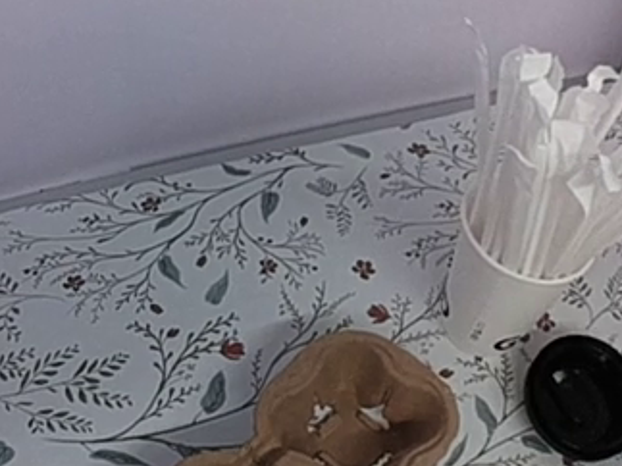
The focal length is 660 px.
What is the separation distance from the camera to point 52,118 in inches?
19.13

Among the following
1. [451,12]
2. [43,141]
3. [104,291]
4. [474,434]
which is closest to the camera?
[474,434]

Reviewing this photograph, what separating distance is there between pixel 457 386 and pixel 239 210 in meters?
0.215

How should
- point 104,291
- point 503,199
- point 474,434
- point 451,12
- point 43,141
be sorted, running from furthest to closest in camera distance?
1. point 451,12
2. point 43,141
3. point 104,291
4. point 474,434
5. point 503,199

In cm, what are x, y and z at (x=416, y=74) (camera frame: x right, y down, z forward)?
(10.2, -15.1, 60.8)

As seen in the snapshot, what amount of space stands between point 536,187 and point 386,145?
1.012 ft

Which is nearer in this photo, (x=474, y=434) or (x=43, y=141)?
(x=474, y=434)

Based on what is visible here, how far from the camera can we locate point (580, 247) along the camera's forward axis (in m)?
0.311

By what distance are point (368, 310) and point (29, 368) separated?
0.783ft

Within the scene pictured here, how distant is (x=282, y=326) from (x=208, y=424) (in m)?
0.088

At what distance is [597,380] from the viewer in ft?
1.411

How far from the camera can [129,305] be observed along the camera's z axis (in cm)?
45.0

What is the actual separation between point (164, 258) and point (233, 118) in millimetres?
152

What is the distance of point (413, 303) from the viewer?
1.547 feet

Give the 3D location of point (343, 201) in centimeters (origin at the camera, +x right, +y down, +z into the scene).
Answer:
(2.6, -2.6, 53.0)

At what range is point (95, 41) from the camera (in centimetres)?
45.0

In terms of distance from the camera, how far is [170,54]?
48.7cm

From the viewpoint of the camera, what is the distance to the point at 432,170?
562mm

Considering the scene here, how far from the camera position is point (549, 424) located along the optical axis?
391mm

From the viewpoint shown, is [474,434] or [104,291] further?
[104,291]

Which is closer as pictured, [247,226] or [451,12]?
[247,226]

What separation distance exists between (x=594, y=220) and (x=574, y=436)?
0.633 feet

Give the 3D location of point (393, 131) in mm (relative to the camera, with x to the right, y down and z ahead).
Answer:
(76, -92, 591)
